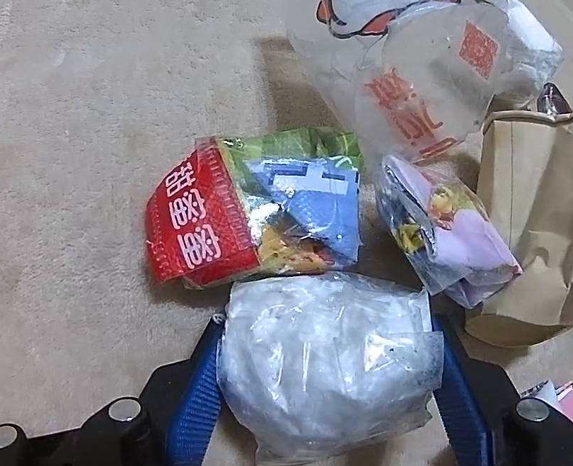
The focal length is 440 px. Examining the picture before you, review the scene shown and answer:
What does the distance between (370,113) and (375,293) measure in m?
0.061

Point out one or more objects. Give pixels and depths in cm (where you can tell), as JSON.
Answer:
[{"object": "small purple packet", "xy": [442, 235], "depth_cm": 11.2}, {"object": "crumpled clear plastic bag", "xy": [322, 371]}, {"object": "brown paper bag", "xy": [550, 229], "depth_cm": 12.6}, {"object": "printed clear bag", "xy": [400, 59]}]

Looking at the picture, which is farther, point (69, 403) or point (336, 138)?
point (336, 138)

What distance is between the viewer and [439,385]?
9.8 centimetres

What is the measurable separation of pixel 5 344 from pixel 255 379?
7.0cm

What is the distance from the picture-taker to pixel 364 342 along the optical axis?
0.313 feet

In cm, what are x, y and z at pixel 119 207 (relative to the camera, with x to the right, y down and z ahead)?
(-5.1, -0.8, 12.7)

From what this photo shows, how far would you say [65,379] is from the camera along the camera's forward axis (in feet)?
0.336

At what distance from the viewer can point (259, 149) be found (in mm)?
126

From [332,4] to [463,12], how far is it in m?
0.042

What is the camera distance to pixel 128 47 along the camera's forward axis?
15.0 centimetres

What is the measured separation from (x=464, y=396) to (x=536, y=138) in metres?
0.110

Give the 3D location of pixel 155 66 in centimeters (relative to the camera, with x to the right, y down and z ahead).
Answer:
(-5.0, -6.2, 15.2)

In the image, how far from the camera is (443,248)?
0.357 ft

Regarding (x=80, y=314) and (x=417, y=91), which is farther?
(x=417, y=91)

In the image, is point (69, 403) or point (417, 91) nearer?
point (69, 403)

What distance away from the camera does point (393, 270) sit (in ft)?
0.501

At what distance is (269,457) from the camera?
0.356 feet
